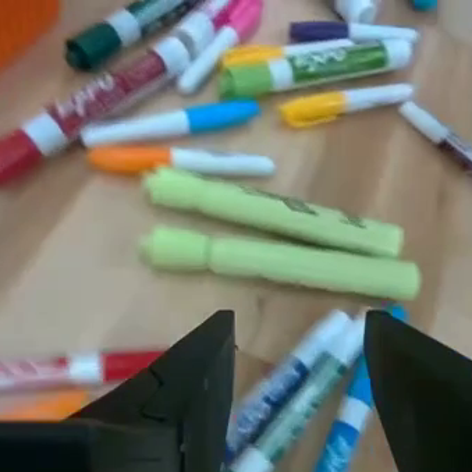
### To push the light green marker at (340, 63) away from the yellow-green marker at (233, 202), which side of the light green marker at (340, 63) does my hand go on, right or left, from the camera's view? Answer in JSON.
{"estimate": "left"}

### Say the light green marker at (340, 63) is blown rightward. Does it drift toward the edge or the middle of the image? Answer in JSON.
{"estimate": "the edge"}

### Scanning this photo from top to bottom, which do you reach first, the yellow-green marker at (233, 202) or the light green marker at (340, 63)? Answer in JSON.
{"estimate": "the light green marker"}

